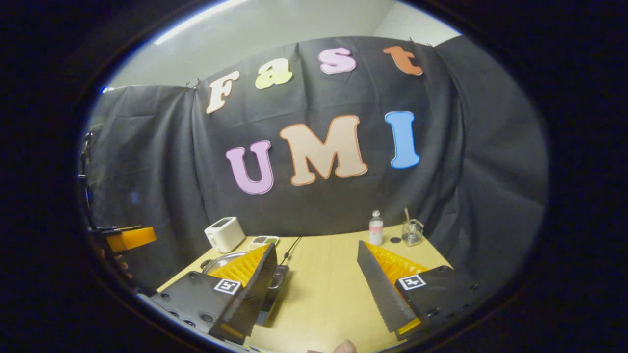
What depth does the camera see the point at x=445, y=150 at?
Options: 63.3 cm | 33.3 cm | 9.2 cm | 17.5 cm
63.3 cm
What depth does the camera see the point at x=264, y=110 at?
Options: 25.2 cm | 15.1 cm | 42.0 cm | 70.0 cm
70.0 cm
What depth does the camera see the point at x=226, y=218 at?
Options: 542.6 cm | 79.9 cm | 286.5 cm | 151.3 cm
79.9 cm
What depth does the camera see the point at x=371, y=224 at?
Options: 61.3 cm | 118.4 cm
61.3 cm
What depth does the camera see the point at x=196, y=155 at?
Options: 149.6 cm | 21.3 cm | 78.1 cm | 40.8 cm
78.1 cm
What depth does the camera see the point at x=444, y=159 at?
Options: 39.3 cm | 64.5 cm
64.5 cm
